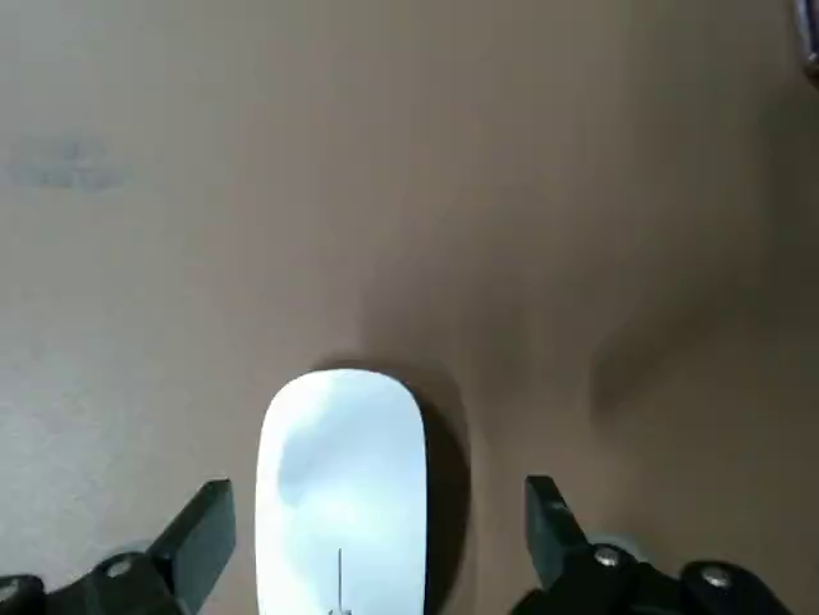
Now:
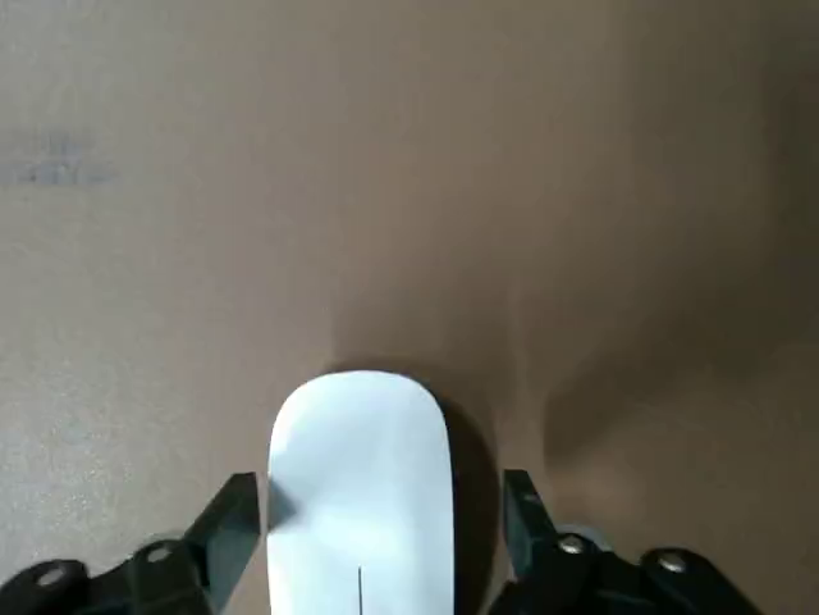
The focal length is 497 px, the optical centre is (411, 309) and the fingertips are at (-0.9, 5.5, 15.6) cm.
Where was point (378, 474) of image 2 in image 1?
[358, 466]
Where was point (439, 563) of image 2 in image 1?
[412, 550]
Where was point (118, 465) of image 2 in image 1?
[103, 466]
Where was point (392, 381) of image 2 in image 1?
[375, 379]
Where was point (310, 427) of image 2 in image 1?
[297, 421]
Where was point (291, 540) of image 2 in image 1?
[274, 529]
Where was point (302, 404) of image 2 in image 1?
[290, 400]
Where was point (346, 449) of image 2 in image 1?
[330, 442]
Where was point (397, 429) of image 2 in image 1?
[378, 423]
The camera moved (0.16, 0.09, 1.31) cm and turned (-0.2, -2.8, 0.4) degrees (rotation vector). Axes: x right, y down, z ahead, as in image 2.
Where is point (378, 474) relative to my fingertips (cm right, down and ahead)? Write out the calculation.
Same point in image 1: (358, 466)
Lens distortion: small
Without the rotation = (358, 466) rotated by (0.2, 2.8, -0.4) degrees = (384, 464)
Parallax in y = 464 - 474 = -10 px
Pixels from centre = 464 - 309 = 155 px
Depth = (focal length * move down - pixels from centre * move ahead) / parallax = (497 * 0.09 - 155 * 1.31) / (-10) = (44.73 - 203.05) / (-10) = -158.32 / (-10) = 15.8 cm
Right of the camera = (x - centre x) * depth / focal length = (378 - 411) * 15.8 / 497 = -1.0 cm
Down from the camera = (y - centre y) * depth / focal length = (474 - 309) * 15.8 / 497 = 5.2 cm
From the fingertips = (right, down, depth) - fingertips = (-1.0, 5.2, 15.8) - (-0.9, 5.5, 15.6) = (-0.1, -0.3, 0.2) cm
Between the fingers? yes
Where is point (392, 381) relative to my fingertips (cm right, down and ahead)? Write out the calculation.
Same point in image 1: (375, 379)
Lens distortion: small
Without the rotation = (375, 379) rotated by (0.2, 2.8, -0.4) degrees = (400, 377)
Parallax in x = 400 - 392 = 8 px, too small to triangulate
Estimated depth ≈ 15.5 cm
Right of the camera = (x - centre x) * depth / focal length = (392 - 411) * 15.5 / 497 = -0.6 cm
Down from the camera = (y - centre y) * depth / focal length = (381 - 309) * 15.5 / 497 = 2.2 cm
From the fingertips = (right, down, depth) - fingertips = (-0.6, 2.2, 15.5) - (-0.9, 5.5, 15.6) = (0.3, -3.3, -0.1) cm
Between the fingers? no
